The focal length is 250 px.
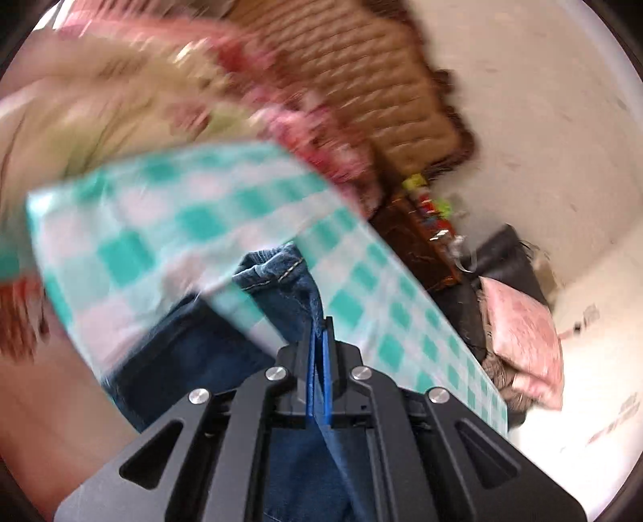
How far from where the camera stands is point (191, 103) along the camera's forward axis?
0.413 meters

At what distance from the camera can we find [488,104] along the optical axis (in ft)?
3.258

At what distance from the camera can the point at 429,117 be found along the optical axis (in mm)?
1128

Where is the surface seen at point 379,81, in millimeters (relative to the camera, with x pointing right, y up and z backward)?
(341, 1067, -1124)

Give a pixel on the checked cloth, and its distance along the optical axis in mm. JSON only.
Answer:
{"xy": [160, 224], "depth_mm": 246}

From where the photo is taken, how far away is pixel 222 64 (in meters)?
0.703

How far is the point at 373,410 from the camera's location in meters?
0.061

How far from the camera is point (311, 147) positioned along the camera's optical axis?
0.750 metres

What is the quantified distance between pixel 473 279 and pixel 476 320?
1.272 ft

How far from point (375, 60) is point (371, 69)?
0.072 metres

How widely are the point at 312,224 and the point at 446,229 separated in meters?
1.059

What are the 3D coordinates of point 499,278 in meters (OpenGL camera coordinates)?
(1.014, -0.077, -1.142)

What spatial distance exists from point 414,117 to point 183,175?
1.329 meters

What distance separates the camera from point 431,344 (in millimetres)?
517

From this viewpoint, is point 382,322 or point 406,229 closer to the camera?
point 382,322

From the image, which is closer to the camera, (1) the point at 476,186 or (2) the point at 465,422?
(2) the point at 465,422

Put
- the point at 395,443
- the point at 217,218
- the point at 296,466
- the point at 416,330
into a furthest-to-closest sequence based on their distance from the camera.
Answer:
the point at 416,330 > the point at 217,218 > the point at 296,466 > the point at 395,443

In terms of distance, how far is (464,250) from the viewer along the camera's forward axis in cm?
130.8
